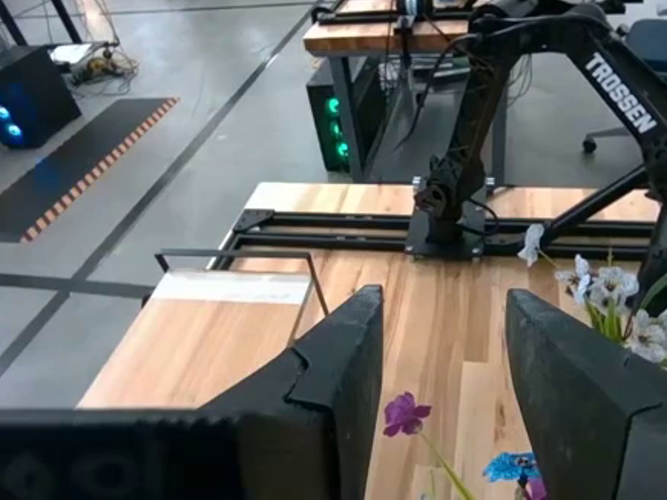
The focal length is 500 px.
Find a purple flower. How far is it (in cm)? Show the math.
Pixel: (405, 414)
Edges: (390, 436), (414, 401)
Size in pixels = √((414 − 390)² + (436 − 401)²) = 42 px
Actual size ≈ 3.2 cm
Distance = focal length × actual size / size in pixels = 500 × 3.2 / 42 = 38.1 cm
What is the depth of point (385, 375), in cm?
66.2
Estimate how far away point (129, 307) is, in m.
1.950
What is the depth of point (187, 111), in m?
3.194
